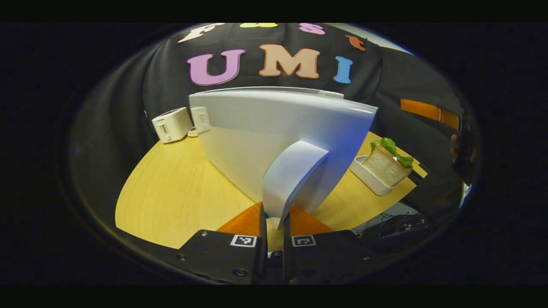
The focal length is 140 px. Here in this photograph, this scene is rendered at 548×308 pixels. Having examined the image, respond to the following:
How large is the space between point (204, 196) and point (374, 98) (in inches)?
43.22

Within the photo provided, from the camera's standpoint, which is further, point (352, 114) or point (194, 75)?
point (194, 75)

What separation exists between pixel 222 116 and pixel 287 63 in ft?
2.108

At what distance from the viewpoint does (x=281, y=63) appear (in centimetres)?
54.7

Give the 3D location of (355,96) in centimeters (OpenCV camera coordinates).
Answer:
(52.9, -44.6, 69.1)

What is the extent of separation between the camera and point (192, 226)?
0.181 m

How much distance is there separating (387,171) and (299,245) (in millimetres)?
278

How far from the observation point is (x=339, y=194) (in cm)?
25.8

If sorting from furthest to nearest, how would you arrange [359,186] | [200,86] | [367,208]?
[200,86]
[359,186]
[367,208]

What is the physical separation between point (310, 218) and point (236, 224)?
0.198 feet

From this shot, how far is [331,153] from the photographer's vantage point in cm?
8.5

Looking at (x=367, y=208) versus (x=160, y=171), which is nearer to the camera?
(x=367, y=208)

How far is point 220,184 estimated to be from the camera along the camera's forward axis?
287mm

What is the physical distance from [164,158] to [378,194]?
0.648 meters

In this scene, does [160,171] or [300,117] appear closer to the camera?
[300,117]

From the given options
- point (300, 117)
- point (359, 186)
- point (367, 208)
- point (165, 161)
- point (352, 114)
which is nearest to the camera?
point (352, 114)

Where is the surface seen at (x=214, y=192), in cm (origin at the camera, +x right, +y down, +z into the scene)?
(-12.7, 8.7, 26.2)

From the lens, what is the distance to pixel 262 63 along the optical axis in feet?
1.741

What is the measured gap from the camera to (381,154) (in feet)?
0.755

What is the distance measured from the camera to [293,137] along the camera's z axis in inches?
3.82

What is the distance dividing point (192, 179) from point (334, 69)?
2.988 feet

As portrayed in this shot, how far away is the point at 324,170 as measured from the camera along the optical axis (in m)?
0.095

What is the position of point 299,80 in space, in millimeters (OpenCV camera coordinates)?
(144, -477, 633)
